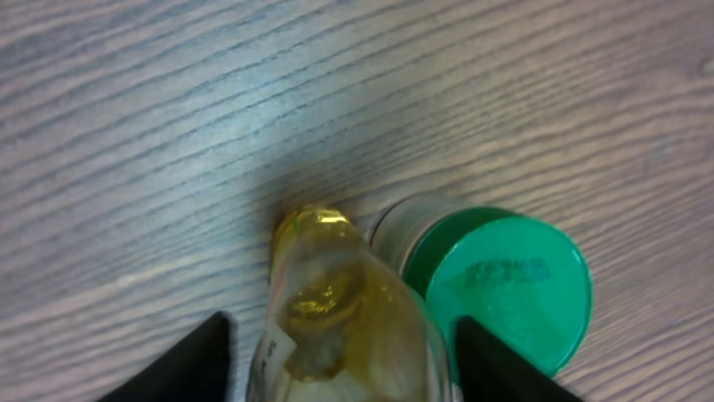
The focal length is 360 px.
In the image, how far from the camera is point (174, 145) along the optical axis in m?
0.178

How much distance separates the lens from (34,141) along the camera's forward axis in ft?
0.549

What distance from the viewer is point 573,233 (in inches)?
8.81

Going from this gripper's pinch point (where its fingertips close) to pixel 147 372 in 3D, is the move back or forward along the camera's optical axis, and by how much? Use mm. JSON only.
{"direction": "back", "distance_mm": 31}

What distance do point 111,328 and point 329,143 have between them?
0.146m

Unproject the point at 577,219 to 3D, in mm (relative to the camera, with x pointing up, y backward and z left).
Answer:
(-13, -223, -139)

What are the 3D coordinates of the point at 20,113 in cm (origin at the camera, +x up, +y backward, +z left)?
(4.0, -16.5, 15.4)

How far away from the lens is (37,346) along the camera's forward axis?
17.7cm

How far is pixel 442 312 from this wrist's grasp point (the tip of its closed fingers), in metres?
0.040

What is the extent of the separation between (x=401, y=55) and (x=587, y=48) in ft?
0.378

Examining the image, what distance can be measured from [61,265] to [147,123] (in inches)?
3.19

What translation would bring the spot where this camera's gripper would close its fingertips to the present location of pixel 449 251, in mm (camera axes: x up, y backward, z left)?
(17, -26, -32)

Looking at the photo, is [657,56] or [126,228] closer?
[126,228]

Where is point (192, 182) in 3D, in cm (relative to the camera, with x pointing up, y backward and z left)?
(0.8, -18.1, 8.1)

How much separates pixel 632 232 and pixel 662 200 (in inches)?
1.16

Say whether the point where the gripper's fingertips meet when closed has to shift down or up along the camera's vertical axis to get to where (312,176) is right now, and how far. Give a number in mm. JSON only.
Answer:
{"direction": "up", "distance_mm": 47}

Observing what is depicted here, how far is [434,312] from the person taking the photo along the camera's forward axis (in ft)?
0.396

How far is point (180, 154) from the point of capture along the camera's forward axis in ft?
0.588

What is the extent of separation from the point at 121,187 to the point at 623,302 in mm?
306

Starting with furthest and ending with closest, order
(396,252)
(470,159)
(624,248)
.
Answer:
(624,248), (470,159), (396,252)

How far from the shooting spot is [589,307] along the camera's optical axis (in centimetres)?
13.0

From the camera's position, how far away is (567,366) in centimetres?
23.3

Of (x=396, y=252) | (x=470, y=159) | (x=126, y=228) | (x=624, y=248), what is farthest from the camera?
(x=624, y=248)

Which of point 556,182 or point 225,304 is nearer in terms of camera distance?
point 225,304

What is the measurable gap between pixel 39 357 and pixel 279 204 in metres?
0.139

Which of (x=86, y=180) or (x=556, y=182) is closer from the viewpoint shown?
(x=86, y=180)

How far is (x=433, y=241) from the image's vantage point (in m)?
0.132
